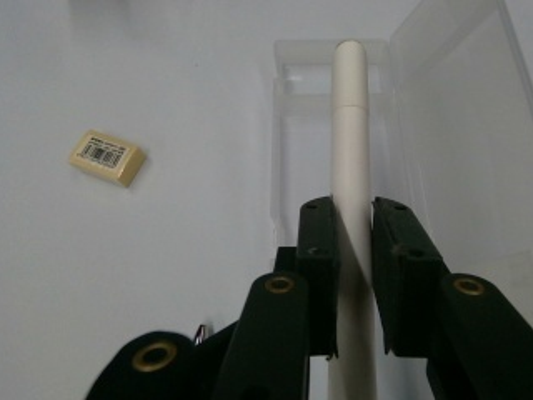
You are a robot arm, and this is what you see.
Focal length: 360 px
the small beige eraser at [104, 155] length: 35 mm
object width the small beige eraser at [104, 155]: 23 mm
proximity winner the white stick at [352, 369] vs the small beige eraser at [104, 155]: the white stick
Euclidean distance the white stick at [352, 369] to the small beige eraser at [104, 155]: 183 mm
